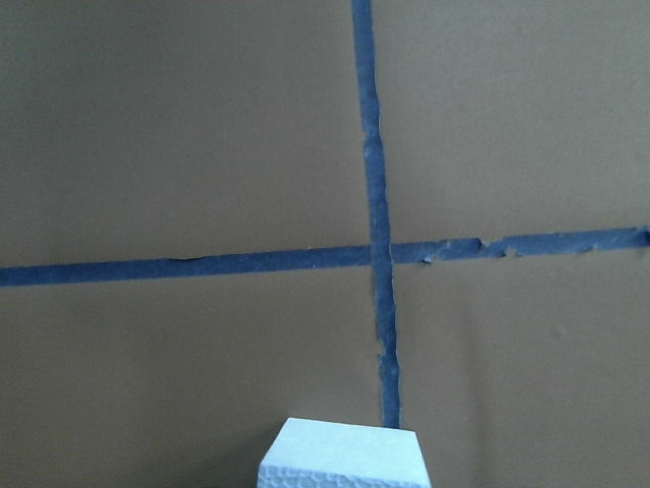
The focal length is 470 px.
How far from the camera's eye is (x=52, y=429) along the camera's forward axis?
0.755ft

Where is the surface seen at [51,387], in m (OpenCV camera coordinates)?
(-0.136, 0.072, 0.232)

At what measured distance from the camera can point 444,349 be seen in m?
0.221

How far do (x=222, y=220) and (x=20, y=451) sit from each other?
151mm

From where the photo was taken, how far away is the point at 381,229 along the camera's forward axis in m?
0.229

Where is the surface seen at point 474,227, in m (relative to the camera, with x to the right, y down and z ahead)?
(0.072, -0.007, 0.226)

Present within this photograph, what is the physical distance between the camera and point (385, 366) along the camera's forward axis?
222 mm

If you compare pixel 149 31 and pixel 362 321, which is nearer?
pixel 362 321

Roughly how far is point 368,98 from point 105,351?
182 millimetres

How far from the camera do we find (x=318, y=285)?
0.749 feet

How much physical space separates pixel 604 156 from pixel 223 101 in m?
0.190

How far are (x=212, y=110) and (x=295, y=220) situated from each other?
0.072 meters

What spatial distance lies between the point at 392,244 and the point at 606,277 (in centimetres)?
10.1

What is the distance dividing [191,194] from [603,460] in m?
0.231

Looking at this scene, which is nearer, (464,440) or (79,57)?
(464,440)

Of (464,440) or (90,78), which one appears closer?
(464,440)

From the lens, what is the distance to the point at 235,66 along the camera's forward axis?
0.243 metres

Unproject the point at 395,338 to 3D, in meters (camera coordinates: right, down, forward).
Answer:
(0.033, 0.045, 0.223)

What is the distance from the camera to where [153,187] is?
0.240 meters

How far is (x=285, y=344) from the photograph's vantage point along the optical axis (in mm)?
227

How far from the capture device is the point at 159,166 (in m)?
0.241
